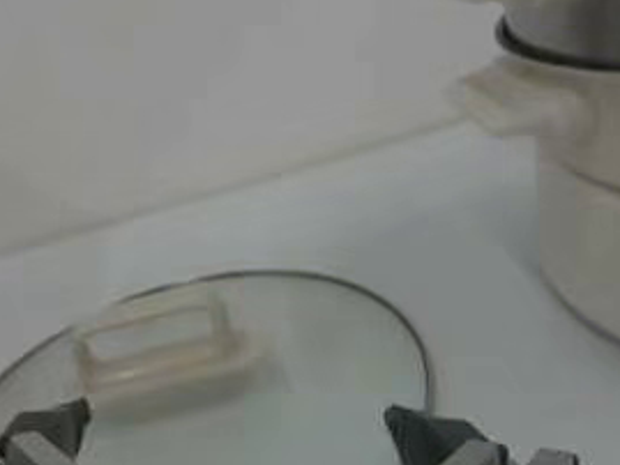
Along the viewing direction, how far away is the cover at pixel (208, 346) in mm? A rough figure will do. Return JSON. Answer: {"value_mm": 405}
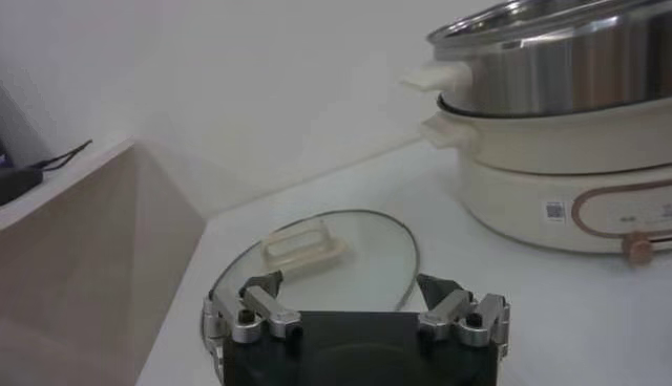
Along the viewing direction, how far away is pixel (564, 279) in mm? A rough figure will do. Return JSON. Answer: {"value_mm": 313}
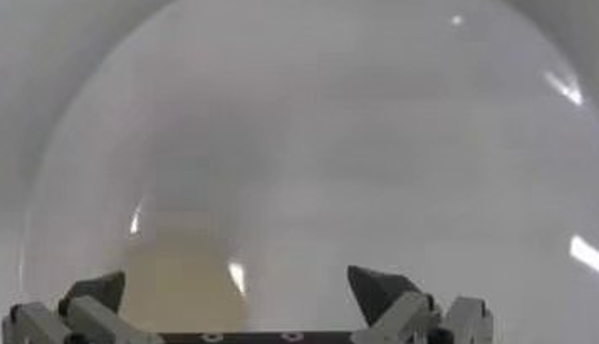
Along the viewing direction, how far away is pixel (198, 235) in mm? A rough figure will do. Return JSON. Answer: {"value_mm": 285}
